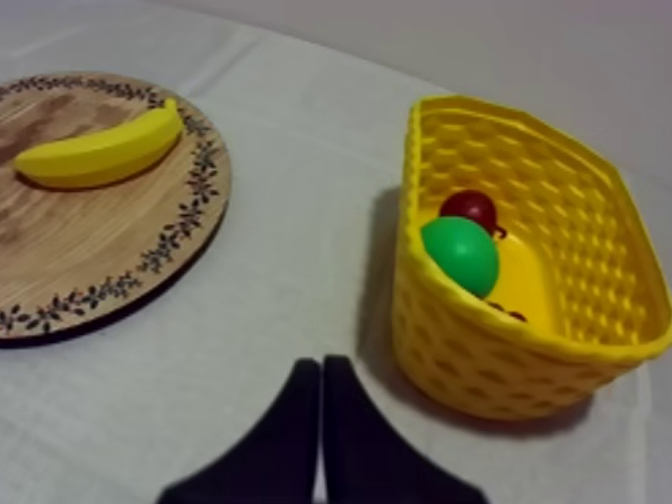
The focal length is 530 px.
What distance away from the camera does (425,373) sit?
291 mm

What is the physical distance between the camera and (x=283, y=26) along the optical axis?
1.979 ft

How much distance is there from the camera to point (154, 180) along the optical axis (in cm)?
37.6

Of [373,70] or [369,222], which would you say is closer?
[369,222]

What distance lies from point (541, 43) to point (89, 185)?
1.650ft

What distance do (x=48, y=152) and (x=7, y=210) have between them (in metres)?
0.052

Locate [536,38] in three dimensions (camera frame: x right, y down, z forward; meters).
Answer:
(0.233, -0.250, 0.546)

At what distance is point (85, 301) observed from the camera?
0.284 m

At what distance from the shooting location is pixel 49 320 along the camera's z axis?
26.8 centimetres

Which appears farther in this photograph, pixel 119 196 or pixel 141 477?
pixel 119 196

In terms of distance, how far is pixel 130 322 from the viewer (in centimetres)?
29.5

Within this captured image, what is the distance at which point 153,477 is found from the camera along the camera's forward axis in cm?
23.6

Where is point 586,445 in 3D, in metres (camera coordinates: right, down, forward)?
(0.167, 0.129, 0.306)

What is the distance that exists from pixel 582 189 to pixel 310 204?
21.8 centimetres

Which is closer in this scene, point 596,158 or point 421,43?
point 596,158

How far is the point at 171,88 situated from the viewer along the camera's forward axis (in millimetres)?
475

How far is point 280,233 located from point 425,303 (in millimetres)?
150

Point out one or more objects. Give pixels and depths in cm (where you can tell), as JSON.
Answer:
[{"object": "small red fruit", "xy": [469, 210]}, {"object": "green fruit", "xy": [460, 257], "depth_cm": 32.4}, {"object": "banana", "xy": [100, 149], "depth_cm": 34.2}, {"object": "basket", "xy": [523, 337], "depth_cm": 23.2}]
